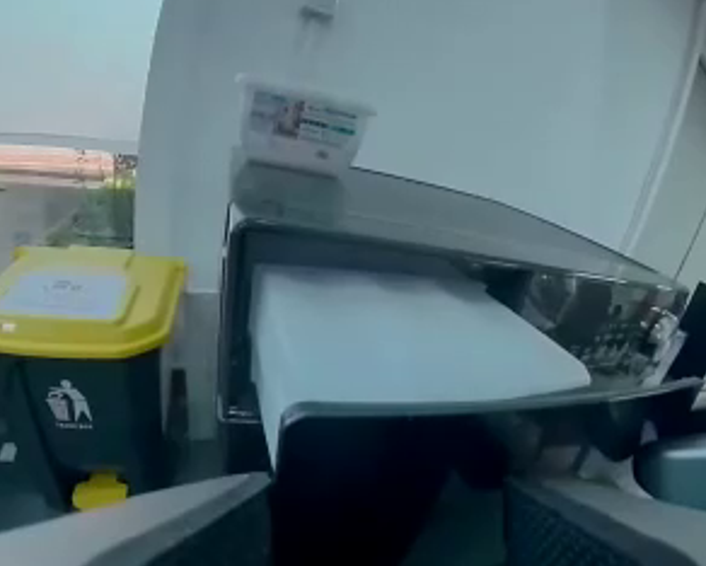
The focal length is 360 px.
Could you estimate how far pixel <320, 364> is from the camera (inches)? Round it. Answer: The camera is 5 inches from pixel <320, 364>.
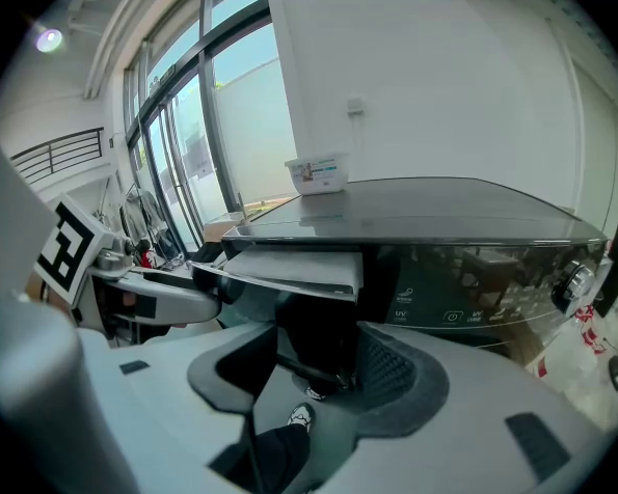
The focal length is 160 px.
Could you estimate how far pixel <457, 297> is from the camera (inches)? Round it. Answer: The camera is 4 inches from pixel <457, 297>.
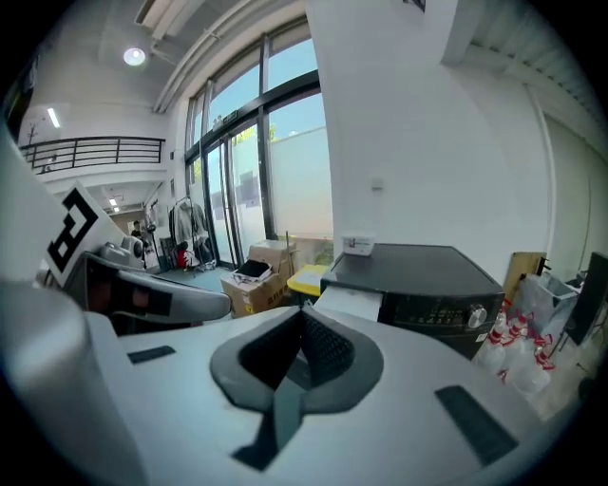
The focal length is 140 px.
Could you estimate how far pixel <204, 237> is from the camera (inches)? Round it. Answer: The camera is 99 inches from pixel <204, 237>.
